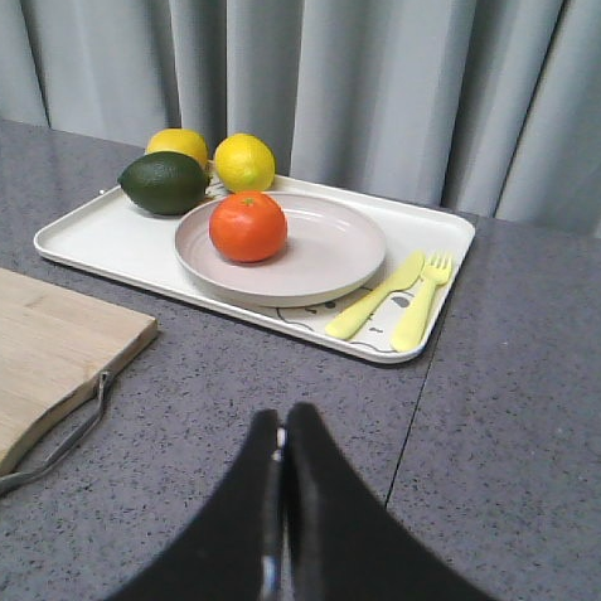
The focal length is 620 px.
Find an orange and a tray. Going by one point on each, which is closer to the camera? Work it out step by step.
Orange: pixel (247, 223), depth ≈ 54.8 cm
Tray: pixel (106, 238), depth ≈ 60.9 cm
Comparison: 54.8 < 60.9
Closer: orange
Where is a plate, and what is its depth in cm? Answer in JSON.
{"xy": [333, 251], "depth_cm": 60.9}
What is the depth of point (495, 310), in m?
0.54
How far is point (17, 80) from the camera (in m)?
0.86
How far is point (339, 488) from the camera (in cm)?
8.3
